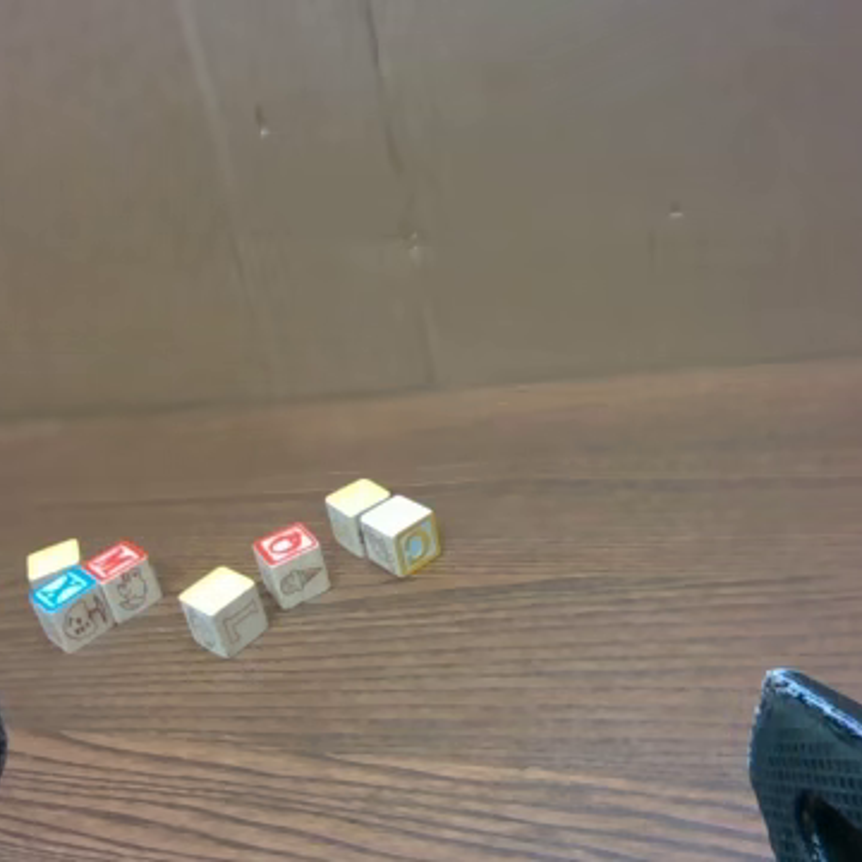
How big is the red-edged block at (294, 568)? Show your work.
Actual size ≈ 4.1 cm
Opposite edges: (276, 531), (309, 598)
Size in the image = √((309 − 276)² + (598 − 531)²) = 75 px
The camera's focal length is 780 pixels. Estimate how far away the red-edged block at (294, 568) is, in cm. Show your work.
Depth = focal length × actual size / size in the image = 780 × 4.1 / 75 = 42.6 cm
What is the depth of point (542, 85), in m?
0.529
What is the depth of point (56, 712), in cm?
38.5
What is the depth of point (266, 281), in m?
0.655
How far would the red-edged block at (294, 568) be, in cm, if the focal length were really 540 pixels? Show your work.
Depth = focal length × actual size / size in the image = 540 × 4.1 / 75 = 29.5 cm
